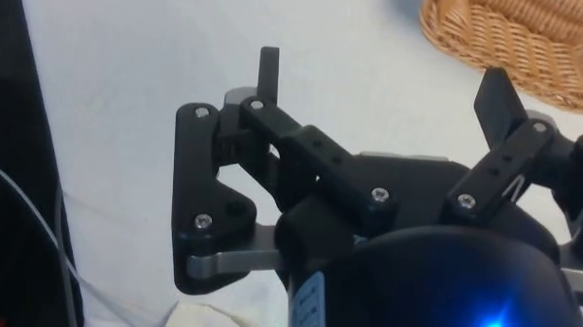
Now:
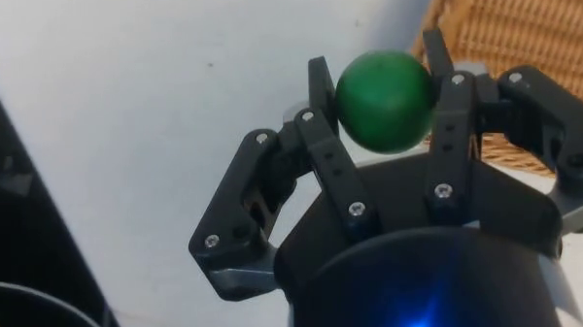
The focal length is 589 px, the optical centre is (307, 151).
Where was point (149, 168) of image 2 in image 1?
[147, 33]
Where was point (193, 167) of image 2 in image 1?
[193, 40]
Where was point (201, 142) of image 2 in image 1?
[209, 16]
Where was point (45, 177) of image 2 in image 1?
[30, 23]
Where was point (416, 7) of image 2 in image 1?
out of view
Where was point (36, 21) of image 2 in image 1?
out of view
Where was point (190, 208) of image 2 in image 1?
[176, 82]
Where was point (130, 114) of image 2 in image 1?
out of view
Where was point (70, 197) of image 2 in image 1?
[51, 50]
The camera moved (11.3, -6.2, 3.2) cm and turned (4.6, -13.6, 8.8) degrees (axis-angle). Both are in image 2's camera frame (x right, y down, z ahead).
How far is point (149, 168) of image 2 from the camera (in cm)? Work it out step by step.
Match in image 1: (147, 33)
Lens distortion: small
Without the rotation = (147, 33) rotated by (-4.6, 13.6, -8.8) degrees = (279, 99)
Shift in x = 279 - 149 = 130 px
Pixels from centre = 279 - 307 = -28 px
Depth = (focal length · move right - pixels from centre · move ahead) / shift = (589 · 11.3 - (-28) · 3.2) / 130 = (6655.7 - (-89.6)) / 130 = 6745.3 / 130 = 51.9 cm
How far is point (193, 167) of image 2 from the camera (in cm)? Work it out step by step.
Match in image 1: (193, 40)
Lens distortion: small
Without the rotation = (193, 40) rotated by (-4.6, 13.6, -8.8) degrees = (323, 98)
Shift in x = 323 - 193 = 130 px
Pixels from centre = 323 - 307 = 16 px
Depth = (focal length · move right - pixels from centre · move ahead) / shift = (589 · 11.3 - 16 · 3.2) / 130 = (6655.7 - 51.2) / 130 = 6604.5 / 130 = 50.8 cm
